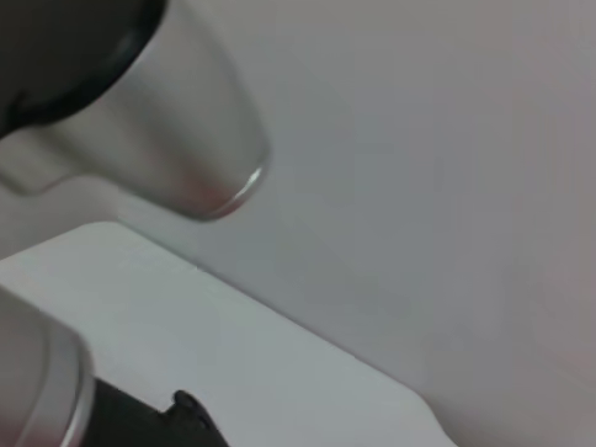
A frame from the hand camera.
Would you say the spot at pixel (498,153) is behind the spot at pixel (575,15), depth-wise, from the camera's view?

Yes

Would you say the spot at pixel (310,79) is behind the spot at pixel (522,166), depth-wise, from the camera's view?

Yes

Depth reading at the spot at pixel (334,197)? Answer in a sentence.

It's roughly 0.505 m from the lens.

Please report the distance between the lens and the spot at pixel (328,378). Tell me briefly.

About 0.530 m from the camera.

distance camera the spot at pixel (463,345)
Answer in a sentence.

It's about 0.474 m away.

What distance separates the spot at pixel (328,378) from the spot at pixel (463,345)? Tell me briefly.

Estimated: 0.106 m.

